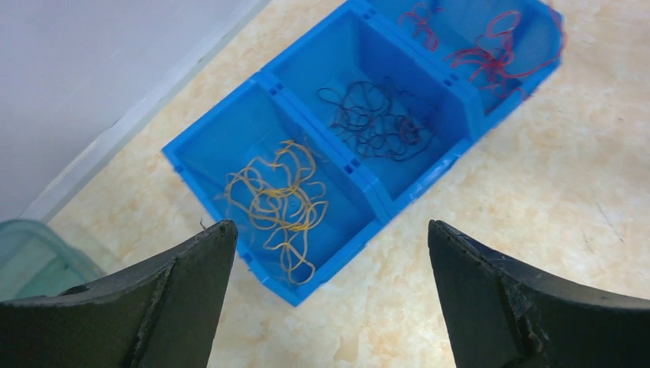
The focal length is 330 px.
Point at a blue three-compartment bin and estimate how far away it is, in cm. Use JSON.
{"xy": [357, 63], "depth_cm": 50.4}
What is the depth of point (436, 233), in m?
0.135
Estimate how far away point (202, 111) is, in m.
0.533
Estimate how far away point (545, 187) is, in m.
0.441
